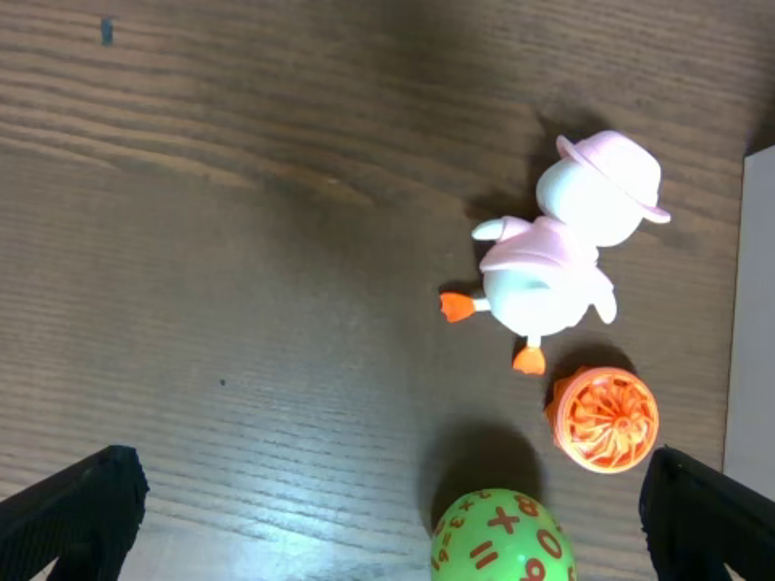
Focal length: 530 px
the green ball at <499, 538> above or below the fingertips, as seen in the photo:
below
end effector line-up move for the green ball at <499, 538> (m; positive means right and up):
0.05, -0.12
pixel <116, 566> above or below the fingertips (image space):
below
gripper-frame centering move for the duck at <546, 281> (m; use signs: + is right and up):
0.07, -0.03
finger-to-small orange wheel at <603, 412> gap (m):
0.20
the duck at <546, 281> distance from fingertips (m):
0.16
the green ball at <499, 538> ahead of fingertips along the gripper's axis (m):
0.08
